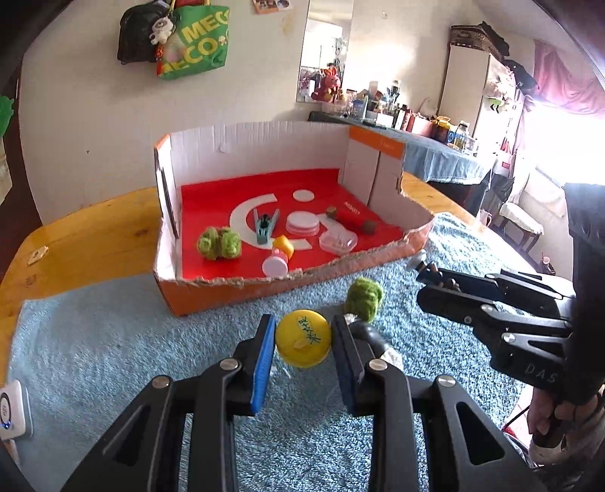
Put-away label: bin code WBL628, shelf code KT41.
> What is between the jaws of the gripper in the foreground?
A round yellow object with dark writing on it is between the jaws.
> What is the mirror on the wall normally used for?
Seeing your reflection
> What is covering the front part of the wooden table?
A blue towel is spread over it.
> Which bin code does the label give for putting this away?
The bin code is WBL628.
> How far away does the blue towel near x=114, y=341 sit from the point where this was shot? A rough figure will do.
Seen from the camera, the blue towel near x=114, y=341 lies at a depth of 14 centimetres.
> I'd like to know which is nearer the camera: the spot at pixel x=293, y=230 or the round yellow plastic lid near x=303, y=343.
Between the spot at pixel x=293, y=230 and the round yellow plastic lid near x=303, y=343, the one closer to the camera is the round yellow plastic lid near x=303, y=343.
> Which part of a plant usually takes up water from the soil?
The roots
